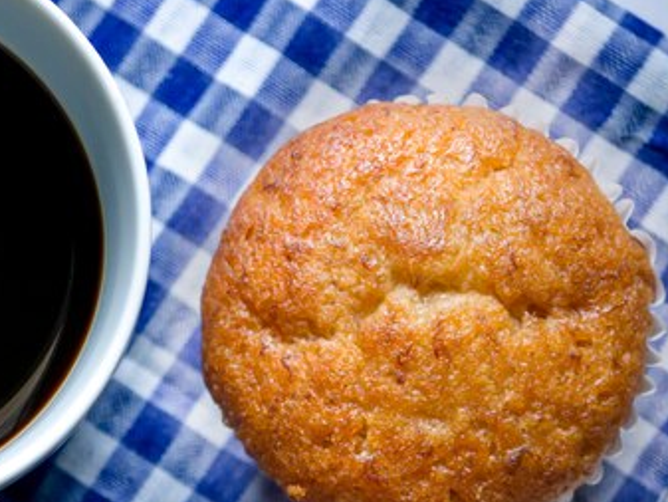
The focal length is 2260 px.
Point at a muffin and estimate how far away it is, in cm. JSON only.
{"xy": [425, 322], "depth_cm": 35.9}
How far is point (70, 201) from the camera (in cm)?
34.6
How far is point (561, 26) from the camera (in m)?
0.390
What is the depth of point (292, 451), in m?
0.364
